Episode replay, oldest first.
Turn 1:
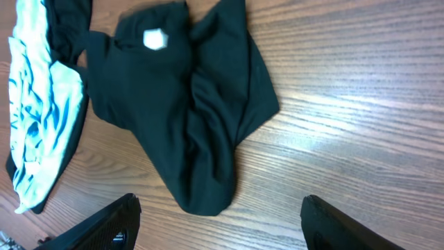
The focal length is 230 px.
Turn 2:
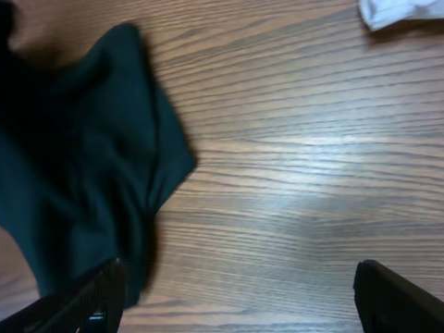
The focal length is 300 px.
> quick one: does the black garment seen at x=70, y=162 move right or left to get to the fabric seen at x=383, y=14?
right
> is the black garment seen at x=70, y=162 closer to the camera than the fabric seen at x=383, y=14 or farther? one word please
farther
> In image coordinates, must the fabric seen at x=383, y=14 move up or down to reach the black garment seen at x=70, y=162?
down
